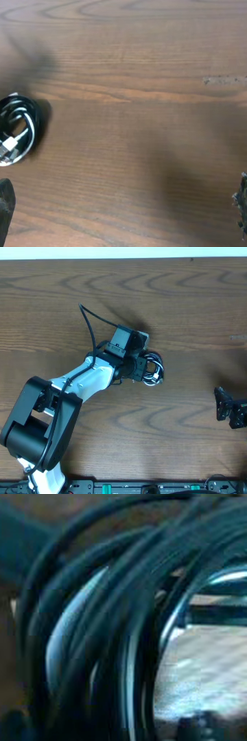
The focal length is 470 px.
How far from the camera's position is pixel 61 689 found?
8.7 cm

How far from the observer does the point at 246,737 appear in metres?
0.12

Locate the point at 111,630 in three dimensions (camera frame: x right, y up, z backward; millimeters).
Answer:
(-2, -2, -84)

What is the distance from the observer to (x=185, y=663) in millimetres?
113

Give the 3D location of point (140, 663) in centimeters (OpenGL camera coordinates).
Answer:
(0.3, -0.8, -8.8)

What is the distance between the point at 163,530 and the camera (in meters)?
0.09

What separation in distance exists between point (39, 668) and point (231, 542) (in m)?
0.04

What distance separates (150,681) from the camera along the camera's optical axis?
0.297 feet

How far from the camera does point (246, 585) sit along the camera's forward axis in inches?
3.49

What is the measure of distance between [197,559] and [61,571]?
2.6 cm

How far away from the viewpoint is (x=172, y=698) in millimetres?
113

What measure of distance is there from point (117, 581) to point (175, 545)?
0.040 ft

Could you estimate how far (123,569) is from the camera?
0.277ft

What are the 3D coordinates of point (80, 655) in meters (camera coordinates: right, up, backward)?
(-0.008, -0.007, -0.085)

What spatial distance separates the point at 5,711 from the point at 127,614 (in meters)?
0.04

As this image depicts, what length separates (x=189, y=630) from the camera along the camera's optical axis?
113mm
